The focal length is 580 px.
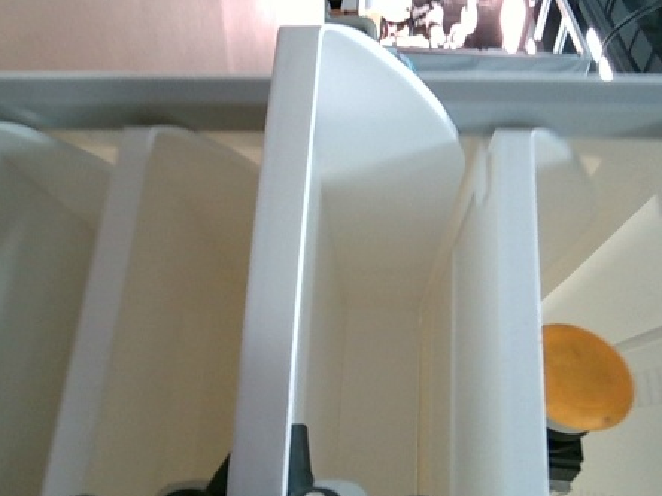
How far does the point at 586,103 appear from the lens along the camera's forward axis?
0.20 meters

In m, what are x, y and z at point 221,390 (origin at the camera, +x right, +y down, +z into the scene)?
(-0.052, 0.068, 0.275)

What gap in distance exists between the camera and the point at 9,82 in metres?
0.21

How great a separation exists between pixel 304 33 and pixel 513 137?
87mm

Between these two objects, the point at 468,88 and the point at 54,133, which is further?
the point at 54,133

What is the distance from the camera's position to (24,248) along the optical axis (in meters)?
0.24

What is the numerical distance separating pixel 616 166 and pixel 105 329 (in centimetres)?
18.8

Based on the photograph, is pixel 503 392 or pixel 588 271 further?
pixel 588 271

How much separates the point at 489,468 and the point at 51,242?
0.21 m

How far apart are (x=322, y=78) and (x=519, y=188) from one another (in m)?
0.08

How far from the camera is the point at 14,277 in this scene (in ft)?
0.78

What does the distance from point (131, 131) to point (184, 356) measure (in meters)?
0.09

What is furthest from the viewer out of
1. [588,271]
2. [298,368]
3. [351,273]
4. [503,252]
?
[351,273]

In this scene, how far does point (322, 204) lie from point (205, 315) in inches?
3.00

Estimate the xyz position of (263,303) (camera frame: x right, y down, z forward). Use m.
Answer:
(-0.016, 0.013, 0.132)

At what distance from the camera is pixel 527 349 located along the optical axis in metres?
0.17

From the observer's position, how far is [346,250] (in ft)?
0.89

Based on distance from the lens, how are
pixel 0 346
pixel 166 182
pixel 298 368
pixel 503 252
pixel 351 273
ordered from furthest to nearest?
pixel 351 273 → pixel 0 346 → pixel 166 182 → pixel 503 252 → pixel 298 368

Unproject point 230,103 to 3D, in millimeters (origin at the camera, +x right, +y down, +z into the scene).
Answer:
(-35, -51, 201)

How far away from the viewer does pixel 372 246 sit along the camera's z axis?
0.27 metres

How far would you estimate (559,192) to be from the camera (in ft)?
0.74

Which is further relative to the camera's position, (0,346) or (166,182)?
(0,346)

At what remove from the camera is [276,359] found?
12.8 centimetres
